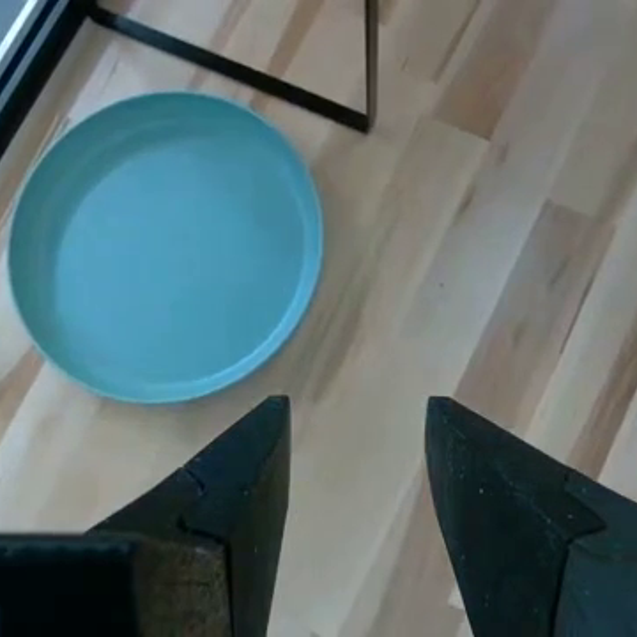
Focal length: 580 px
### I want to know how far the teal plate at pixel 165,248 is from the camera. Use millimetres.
347 millimetres

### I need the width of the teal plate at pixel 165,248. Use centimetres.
18.5 centimetres

